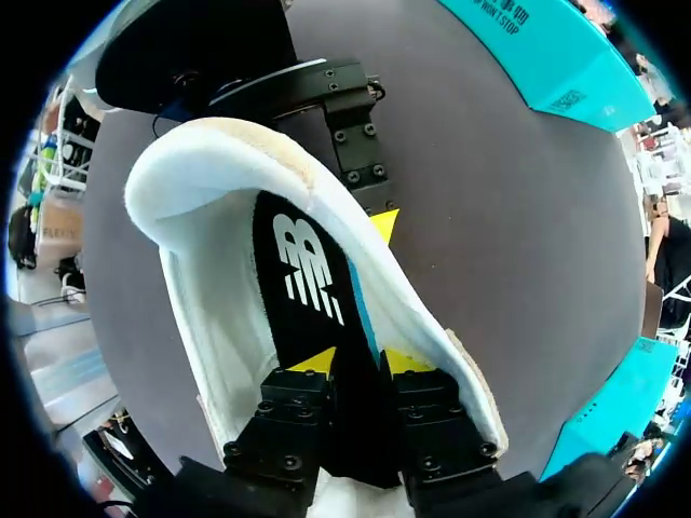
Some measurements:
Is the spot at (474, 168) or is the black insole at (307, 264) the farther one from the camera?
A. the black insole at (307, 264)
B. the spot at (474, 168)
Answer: B
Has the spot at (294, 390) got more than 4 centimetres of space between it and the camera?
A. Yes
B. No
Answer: A
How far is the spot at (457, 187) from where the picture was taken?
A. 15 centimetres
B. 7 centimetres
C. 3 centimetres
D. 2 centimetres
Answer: A
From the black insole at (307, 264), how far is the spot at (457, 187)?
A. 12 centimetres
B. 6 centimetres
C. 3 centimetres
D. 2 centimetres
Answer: A
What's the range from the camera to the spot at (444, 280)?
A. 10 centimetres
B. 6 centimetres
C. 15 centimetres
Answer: C
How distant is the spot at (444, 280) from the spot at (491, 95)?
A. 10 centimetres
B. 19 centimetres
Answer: B
